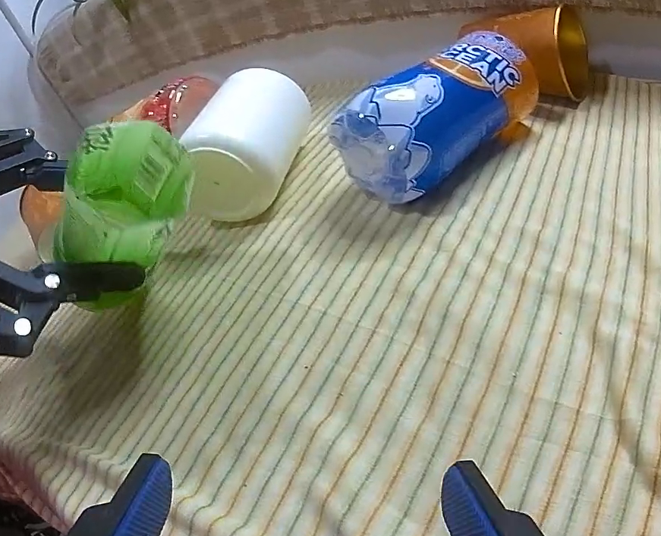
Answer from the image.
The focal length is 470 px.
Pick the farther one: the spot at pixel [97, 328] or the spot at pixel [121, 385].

spot at pixel [97, 328]

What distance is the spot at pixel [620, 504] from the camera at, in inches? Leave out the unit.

4.6

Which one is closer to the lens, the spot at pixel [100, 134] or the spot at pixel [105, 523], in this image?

spot at pixel [105, 523]

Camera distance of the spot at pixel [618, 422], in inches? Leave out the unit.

5.4

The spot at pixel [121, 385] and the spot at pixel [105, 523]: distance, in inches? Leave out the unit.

6.8

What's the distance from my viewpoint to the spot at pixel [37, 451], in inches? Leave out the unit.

8.2

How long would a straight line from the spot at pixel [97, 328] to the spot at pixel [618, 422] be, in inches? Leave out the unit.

11.5

